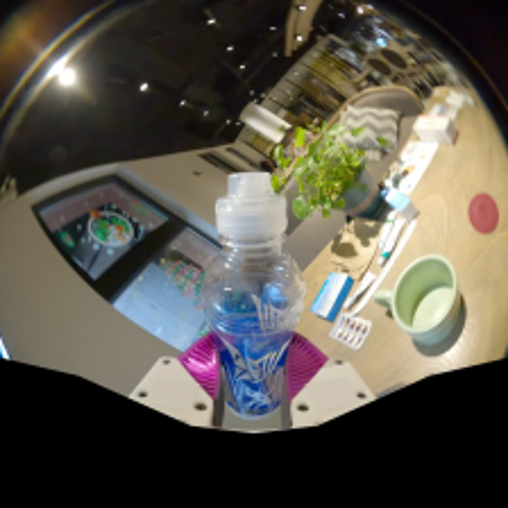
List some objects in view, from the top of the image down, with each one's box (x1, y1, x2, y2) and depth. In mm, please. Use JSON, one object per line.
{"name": "zigzag patterned pillow", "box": [342, 107, 401, 152], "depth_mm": 888}
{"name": "green potted plant", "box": [272, 122, 383, 220], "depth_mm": 404}
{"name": "blue and white box", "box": [311, 272, 354, 322], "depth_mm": 407}
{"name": "white blister pack", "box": [329, 313, 372, 349], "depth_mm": 318}

